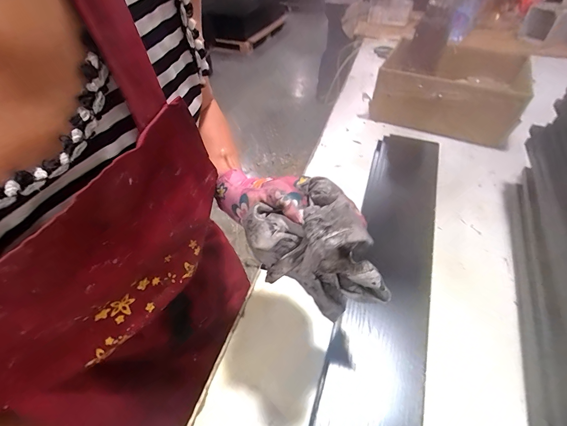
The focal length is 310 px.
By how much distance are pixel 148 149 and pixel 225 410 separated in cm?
29.4

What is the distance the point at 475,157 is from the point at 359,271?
0.566 metres

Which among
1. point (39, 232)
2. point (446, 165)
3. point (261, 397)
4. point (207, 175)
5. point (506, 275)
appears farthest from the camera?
point (446, 165)

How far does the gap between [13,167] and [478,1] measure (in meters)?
1.415

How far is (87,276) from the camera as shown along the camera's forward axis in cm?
23.1

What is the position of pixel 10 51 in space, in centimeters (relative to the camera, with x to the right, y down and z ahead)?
(-13.3, -7.9, 14.9)

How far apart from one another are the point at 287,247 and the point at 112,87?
0.171 metres

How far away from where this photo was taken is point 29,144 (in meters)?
0.170

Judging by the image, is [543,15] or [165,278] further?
[543,15]

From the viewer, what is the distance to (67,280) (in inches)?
8.47

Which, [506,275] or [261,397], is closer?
[261,397]

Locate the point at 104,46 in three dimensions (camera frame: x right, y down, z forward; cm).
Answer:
(-10.4, -9.7, 17.9)

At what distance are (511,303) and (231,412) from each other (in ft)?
1.348

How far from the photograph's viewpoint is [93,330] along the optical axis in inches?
11.12

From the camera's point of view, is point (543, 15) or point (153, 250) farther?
point (543, 15)

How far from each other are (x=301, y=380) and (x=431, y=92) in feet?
2.135

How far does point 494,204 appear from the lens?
56.5 cm

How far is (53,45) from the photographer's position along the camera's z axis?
16.1 centimetres

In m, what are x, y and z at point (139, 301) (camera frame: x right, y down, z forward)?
(-0.144, 0.089, 0.308)

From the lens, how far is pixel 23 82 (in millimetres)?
157

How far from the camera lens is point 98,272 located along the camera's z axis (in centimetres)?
23.9

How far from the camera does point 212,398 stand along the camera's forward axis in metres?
0.354

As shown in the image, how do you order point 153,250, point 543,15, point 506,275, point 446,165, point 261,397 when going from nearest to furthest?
1. point 153,250
2. point 261,397
3. point 506,275
4. point 446,165
5. point 543,15
